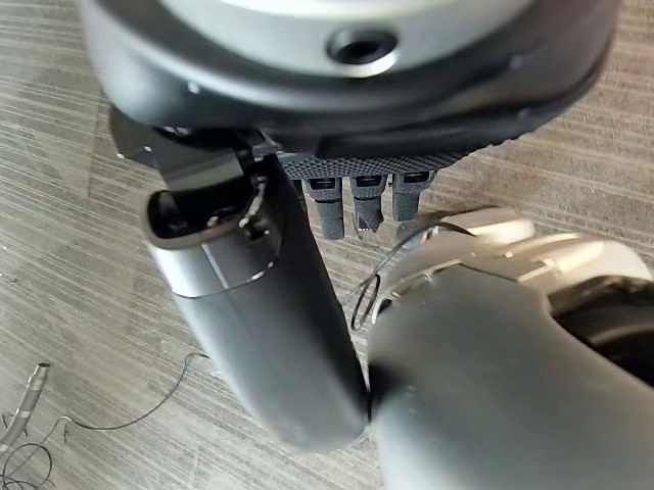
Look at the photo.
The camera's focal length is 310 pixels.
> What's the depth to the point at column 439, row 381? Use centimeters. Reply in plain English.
The point at column 439, row 381 is at a depth of 10.2 cm.
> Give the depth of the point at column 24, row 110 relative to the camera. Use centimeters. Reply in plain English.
The range from the camera to the point at column 24, row 110 is 86.7 cm.
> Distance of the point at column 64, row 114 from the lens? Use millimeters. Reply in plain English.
The distance from the camera to the point at column 64, row 114 is 817 mm.
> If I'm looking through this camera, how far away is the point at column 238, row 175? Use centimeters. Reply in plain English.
The distance between the lens and the point at column 238, row 175 is 6.2 cm.
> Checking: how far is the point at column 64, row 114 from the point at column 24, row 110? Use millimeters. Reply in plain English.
A string stretched from the point at column 64, row 114 to the point at column 24, row 110 would measure 179 mm.
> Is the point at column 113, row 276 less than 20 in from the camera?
No
